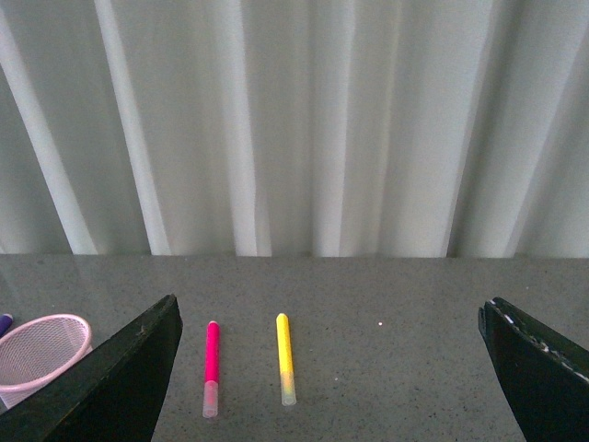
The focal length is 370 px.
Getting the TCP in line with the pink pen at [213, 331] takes 114 millimeters to the left and 288 millimeters down.
